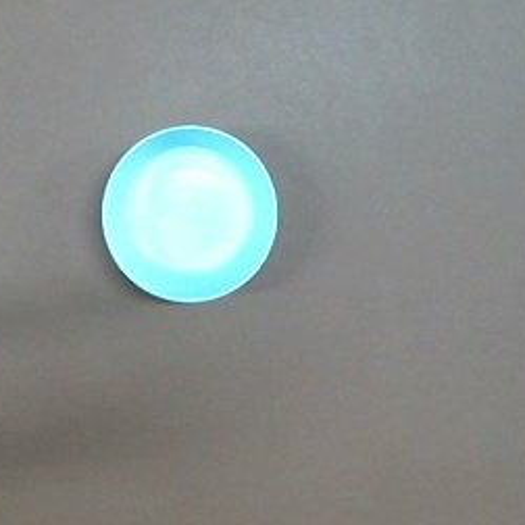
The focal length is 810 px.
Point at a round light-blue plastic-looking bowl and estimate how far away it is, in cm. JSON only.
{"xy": [190, 182], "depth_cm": 58.1}
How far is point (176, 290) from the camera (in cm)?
59.0
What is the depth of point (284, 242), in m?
0.596
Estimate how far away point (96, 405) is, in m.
0.624
